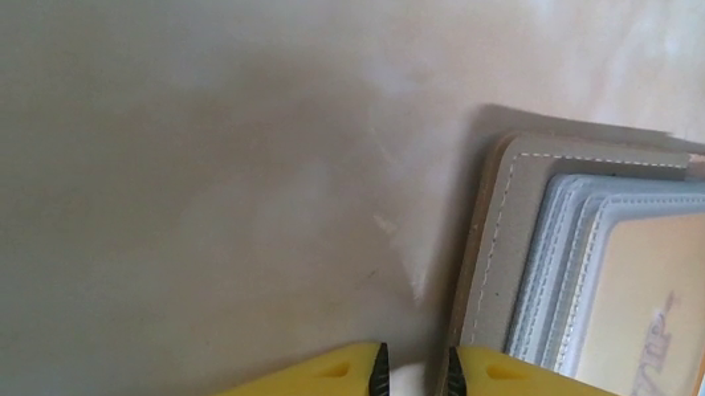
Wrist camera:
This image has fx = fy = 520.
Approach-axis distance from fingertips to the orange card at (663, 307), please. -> Approximately 2.5 centimeters.
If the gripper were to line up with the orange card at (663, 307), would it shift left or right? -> Right.
